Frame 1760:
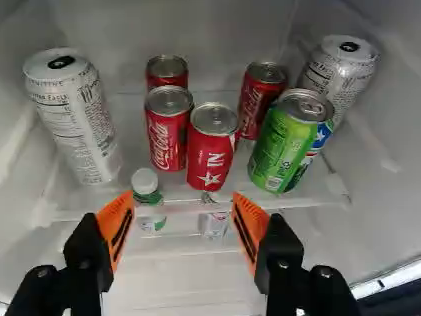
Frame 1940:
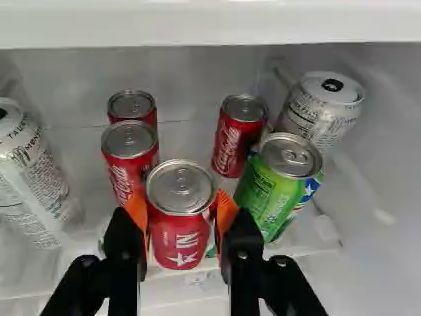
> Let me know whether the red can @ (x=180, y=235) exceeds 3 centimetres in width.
yes
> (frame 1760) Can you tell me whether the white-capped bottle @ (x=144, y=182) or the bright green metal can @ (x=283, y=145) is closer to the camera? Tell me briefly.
Closer: the bright green metal can
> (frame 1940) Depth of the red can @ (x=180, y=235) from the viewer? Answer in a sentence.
It's roughly 15.7 centimetres from the lens.
